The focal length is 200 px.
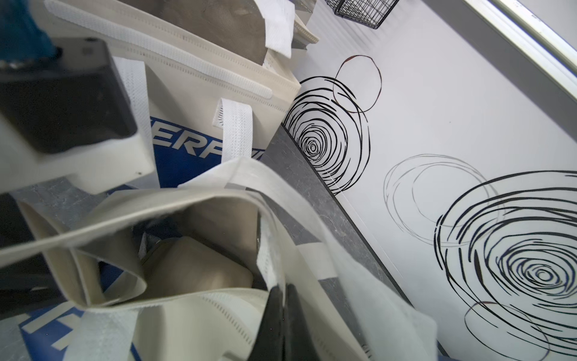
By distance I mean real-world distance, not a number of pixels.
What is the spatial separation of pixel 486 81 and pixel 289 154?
1.310 feet

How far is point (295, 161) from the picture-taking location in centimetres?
55.4

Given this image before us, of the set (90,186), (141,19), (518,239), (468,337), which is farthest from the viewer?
(468,337)

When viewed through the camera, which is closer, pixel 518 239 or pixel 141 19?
pixel 141 19

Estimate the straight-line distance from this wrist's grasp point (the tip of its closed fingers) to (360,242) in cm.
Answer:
47.6

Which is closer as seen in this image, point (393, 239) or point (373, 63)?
point (373, 63)

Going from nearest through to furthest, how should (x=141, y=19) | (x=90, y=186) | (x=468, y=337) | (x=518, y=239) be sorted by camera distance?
(x=90, y=186)
(x=141, y=19)
(x=518, y=239)
(x=468, y=337)

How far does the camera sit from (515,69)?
0.308 meters

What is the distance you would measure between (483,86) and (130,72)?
1.617 ft

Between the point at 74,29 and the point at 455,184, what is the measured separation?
0.570 metres

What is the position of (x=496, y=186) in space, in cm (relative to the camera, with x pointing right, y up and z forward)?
(38.7, -1.1, 36.4)

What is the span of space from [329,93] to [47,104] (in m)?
0.541

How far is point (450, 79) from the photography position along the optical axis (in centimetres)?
36.5

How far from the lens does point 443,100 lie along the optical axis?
37.9 cm

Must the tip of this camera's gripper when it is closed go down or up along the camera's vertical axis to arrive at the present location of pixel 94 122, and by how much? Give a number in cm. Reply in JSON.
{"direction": "up", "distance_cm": 6.9}

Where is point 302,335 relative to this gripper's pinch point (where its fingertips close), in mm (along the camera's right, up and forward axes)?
(6, 4, -31)

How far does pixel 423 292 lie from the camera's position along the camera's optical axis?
1.641ft

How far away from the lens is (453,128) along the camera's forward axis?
381 mm

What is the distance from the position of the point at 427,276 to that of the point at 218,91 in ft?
1.924

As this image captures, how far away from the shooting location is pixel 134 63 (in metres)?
0.148

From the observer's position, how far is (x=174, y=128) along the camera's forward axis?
0.201 meters

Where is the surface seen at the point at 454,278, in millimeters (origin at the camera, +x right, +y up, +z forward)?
(384, -204, 449)

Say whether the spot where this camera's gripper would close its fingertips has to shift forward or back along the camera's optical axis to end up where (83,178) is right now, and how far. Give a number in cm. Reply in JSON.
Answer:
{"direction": "back", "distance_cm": 1.7}

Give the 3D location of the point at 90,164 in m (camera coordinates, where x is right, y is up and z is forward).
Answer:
(-0.073, 0.006, 0.077)

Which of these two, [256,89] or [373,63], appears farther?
[373,63]

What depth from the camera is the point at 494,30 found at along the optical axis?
0.987 ft

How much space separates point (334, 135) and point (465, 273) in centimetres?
41.1
